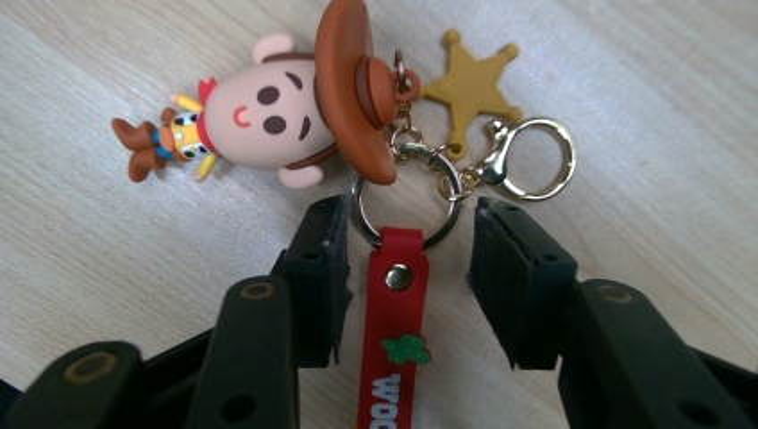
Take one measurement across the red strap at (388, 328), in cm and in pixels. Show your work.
Real size ≈ 1.5 cm
Edge pixels: (366, 327), (419, 331)
Size in the image = sqrt((419 - 366)^2 + (331 - 327)^2) = 53 px
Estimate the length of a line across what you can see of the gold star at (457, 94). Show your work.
Real size ≈ 2.2 cm
Edge pixels: (421, 97), (501, 92)
Size in the image = sqrt((501 - 421)^2 + (97 - 92)^2) = 80 px
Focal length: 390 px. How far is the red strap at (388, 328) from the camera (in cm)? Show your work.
Depth = focal length * real size / size in the image = 390 * 1.5 / 53 = 11.0 cm
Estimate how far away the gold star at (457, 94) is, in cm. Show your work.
Depth = focal length * real size / size in the image = 390 * 2.2 / 80 = 10.7 cm
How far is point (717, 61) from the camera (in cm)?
10.8
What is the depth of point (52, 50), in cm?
10.2
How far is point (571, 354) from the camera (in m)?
0.068
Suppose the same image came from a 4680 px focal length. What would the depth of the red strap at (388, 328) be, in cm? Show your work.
Depth = focal length * real size / size in the image = 4680 * 1.5 / 53 = 132.5 cm
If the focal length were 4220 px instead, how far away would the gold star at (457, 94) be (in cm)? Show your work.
Depth = focal length * real size / size in the image = 4220 * 2.2 / 80 = 116.0 cm
